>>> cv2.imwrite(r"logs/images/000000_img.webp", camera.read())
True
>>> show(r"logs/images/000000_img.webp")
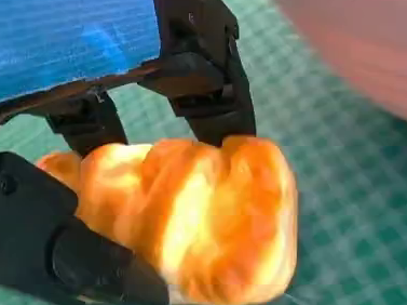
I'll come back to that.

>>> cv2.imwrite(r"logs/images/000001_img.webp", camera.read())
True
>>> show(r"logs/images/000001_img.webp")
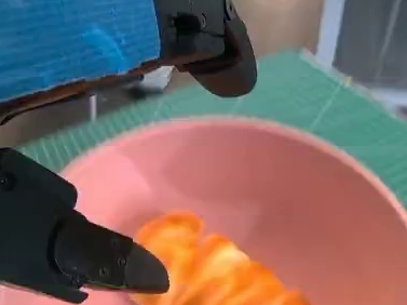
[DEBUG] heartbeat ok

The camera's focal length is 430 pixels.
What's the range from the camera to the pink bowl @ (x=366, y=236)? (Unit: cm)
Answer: 22.6
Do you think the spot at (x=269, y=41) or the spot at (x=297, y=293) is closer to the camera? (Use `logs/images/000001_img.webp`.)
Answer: spot at (x=297, y=293)
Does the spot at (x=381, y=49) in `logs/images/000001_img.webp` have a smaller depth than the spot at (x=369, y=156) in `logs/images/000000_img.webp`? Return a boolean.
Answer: False
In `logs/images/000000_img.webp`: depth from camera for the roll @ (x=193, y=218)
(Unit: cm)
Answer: 12.9
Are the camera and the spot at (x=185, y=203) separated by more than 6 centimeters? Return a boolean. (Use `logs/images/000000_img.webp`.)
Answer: True
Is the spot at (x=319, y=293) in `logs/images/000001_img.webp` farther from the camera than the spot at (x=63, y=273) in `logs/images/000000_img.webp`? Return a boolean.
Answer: True
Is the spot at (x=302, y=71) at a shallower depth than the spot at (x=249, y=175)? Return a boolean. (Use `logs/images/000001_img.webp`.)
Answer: False
